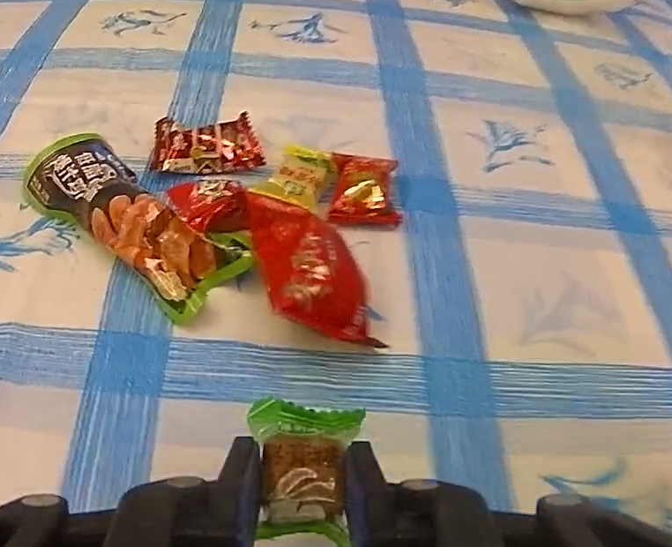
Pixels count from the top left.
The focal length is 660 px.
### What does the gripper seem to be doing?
Picking up or moving packaged snacks

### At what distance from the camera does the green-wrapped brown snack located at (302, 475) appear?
The depth is 5.4 inches.

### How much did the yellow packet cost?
Can't tell from the photo.

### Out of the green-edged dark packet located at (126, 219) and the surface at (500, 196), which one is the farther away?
I'd go with the surface at (500, 196).

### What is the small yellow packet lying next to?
It is lying next to red packets on the tablecloth.

